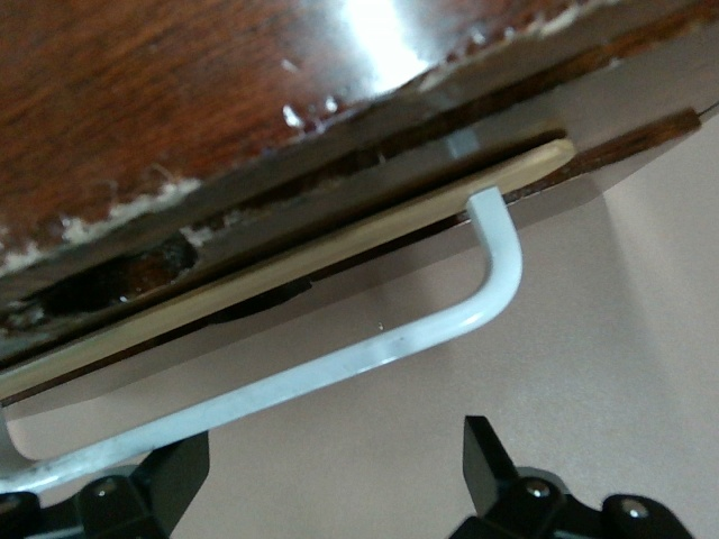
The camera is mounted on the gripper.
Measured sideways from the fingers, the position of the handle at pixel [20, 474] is 8.4 cm to the left.
